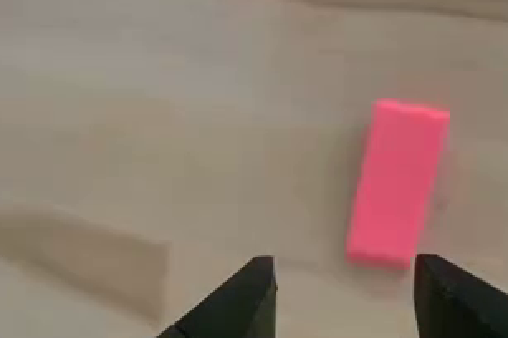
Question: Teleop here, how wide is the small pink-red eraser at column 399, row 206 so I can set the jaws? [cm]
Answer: I'd say 2.0 cm.

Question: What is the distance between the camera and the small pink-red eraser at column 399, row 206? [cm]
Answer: It's roughly 15.2 cm from the lens.

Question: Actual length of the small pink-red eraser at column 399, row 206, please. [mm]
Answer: Best guess, 48 mm.

